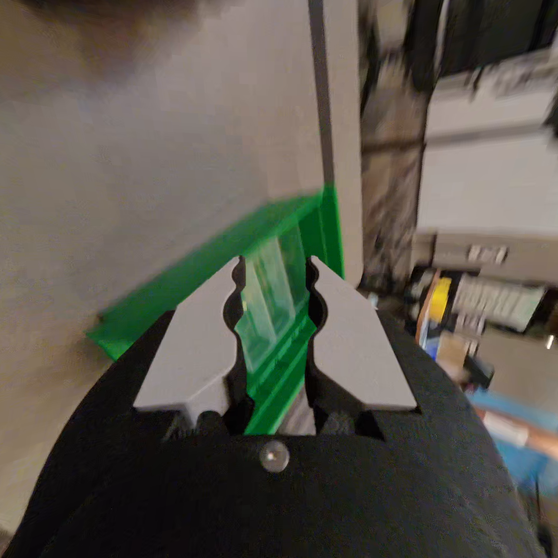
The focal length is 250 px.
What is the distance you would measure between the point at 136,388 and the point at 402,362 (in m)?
0.07

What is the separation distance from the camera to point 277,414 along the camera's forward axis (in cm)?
30.9

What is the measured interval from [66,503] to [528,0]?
8.036 ft

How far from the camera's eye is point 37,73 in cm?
17.0

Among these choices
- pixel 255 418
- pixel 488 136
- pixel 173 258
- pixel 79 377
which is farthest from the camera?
pixel 488 136

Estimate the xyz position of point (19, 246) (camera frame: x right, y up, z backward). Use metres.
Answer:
(-0.182, 0.023, -0.176)

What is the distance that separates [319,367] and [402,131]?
12.364 ft

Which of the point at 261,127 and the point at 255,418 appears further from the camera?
the point at 261,127

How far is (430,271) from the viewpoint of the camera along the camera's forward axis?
292.6cm

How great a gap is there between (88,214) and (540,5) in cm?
239.8

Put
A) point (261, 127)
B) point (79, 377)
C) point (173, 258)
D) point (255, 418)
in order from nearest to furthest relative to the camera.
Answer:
point (79, 377), point (173, 258), point (255, 418), point (261, 127)

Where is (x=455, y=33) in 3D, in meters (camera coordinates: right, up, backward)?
(1.050, 1.456, -1.519)

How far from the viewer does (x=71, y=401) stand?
0.707ft

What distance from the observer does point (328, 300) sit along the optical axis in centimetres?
9.9

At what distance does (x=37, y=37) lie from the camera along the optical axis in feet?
0.55

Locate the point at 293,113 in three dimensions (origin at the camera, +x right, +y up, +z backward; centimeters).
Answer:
(2.2, 25.2, -38.7)

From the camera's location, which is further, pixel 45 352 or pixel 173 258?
pixel 173 258

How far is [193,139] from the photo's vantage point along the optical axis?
26.6 cm

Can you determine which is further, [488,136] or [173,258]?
[488,136]

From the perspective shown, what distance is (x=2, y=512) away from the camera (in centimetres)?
19.0

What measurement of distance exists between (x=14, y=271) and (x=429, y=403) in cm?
25.3

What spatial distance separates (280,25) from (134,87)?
9.53 inches

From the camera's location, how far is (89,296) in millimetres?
214
